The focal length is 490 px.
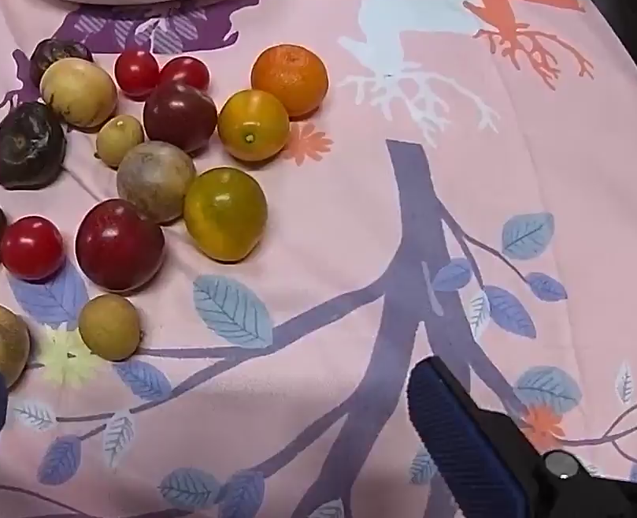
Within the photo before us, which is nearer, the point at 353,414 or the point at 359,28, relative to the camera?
the point at 353,414

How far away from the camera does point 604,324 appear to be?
0.815 ft

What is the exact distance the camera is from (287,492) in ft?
0.613

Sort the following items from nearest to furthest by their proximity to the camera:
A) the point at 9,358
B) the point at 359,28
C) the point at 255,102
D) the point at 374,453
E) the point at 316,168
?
the point at 9,358
the point at 374,453
the point at 255,102
the point at 316,168
the point at 359,28

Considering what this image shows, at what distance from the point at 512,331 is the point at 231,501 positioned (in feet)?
0.522

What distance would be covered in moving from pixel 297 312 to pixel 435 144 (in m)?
0.139

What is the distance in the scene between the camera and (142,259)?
0.655ft

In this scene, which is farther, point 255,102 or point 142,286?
point 255,102

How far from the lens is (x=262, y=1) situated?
0.335 metres

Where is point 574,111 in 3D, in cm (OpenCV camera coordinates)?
(19.9, -10.3, 31.8)

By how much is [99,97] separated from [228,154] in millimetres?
79

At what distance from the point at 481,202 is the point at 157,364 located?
197 mm

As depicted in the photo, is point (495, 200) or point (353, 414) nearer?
point (353, 414)

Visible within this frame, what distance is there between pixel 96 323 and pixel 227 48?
0.210m

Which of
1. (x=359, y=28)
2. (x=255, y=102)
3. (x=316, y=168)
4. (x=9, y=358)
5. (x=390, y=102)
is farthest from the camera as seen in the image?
(x=359, y=28)

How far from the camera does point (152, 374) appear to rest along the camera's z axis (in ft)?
0.652

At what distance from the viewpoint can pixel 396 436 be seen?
205mm

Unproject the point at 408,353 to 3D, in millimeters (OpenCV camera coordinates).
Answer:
(44, 44, 225)

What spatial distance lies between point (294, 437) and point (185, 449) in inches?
1.84

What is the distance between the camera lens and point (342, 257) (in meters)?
0.243

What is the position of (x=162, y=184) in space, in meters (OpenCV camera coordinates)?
(-0.072, -0.035, 0.216)

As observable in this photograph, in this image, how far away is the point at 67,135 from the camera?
242 millimetres

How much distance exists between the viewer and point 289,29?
32.1 cm
